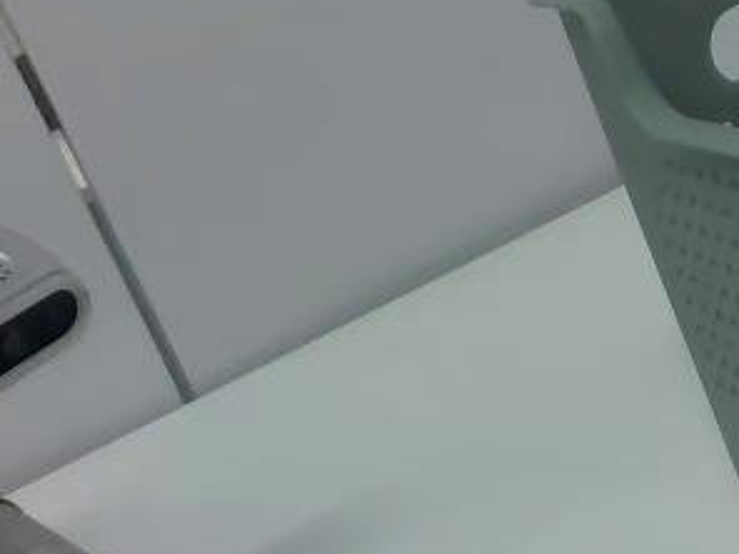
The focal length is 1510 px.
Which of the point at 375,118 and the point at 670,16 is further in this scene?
the point at 375,118

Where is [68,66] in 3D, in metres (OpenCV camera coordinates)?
(-0.165, -0.116, 0.845)

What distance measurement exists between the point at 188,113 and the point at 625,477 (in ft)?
1.27

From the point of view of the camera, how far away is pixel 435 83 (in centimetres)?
90.2

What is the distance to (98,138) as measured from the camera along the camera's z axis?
0.86 meters

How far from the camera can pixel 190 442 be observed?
0.82m

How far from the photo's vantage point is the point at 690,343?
49.2 cm

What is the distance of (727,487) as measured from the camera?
1.791 feet

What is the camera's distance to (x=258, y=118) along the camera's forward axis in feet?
2.89

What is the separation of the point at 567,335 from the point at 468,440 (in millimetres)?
95

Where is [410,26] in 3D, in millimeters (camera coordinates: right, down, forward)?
(24, -147, 889)

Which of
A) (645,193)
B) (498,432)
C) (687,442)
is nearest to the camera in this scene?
(645,193)

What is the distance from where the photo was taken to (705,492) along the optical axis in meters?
0.55

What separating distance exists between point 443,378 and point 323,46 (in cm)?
22.9

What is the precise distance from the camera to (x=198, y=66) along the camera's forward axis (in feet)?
2.83

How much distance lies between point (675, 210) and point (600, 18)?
0.06 m

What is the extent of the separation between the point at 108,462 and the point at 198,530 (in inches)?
6.00

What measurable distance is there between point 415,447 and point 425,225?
0.25 m

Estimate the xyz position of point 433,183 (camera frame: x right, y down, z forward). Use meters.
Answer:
(0.039, -0.057, 0.918)

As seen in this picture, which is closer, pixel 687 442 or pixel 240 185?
pixel 687 442

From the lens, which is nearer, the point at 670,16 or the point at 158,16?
the point at 670,16

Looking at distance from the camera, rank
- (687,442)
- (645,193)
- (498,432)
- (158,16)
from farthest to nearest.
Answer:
(158,16) → (498,432) → (687,442) → (645,193)

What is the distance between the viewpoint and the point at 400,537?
619 millimetres
